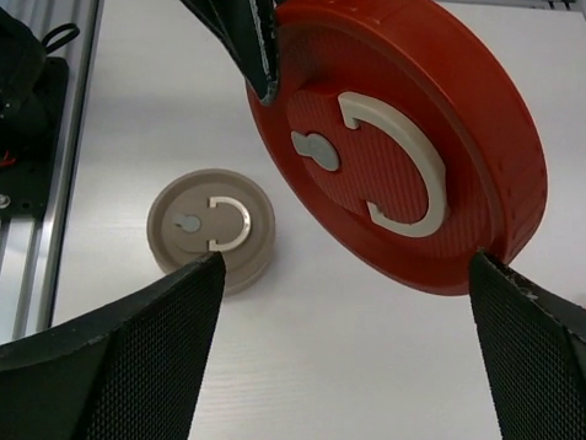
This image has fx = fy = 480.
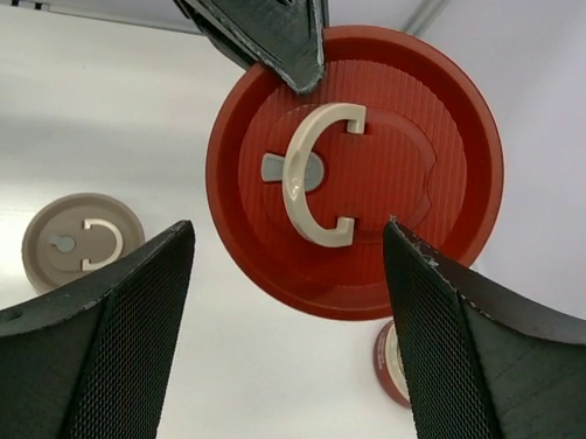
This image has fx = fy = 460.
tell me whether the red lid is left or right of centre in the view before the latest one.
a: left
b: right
b: right

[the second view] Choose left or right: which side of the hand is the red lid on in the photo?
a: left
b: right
b: right

